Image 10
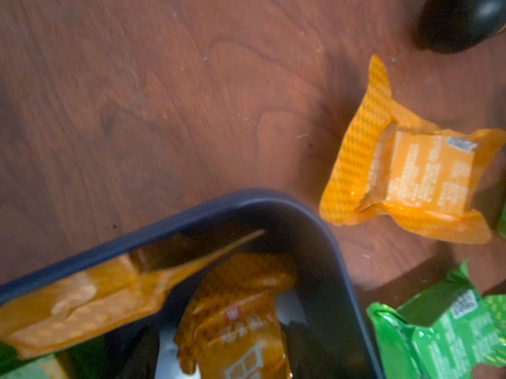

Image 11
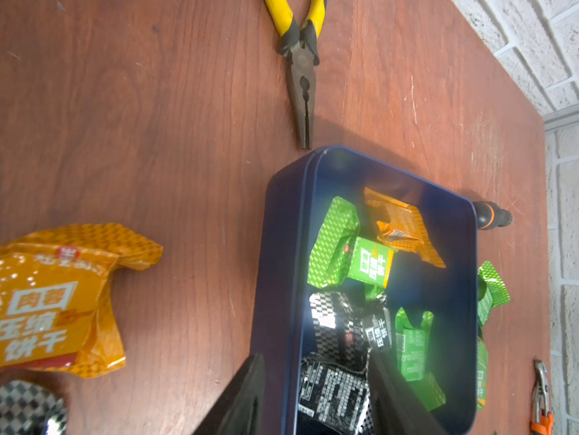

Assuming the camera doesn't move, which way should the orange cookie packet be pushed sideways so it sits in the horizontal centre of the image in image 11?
right
